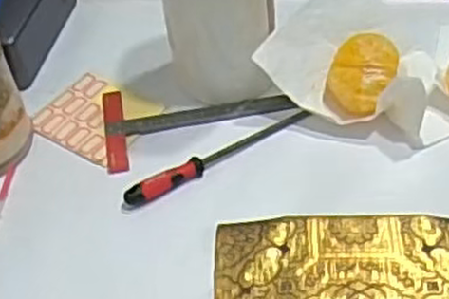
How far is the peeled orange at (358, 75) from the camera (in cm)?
56.6
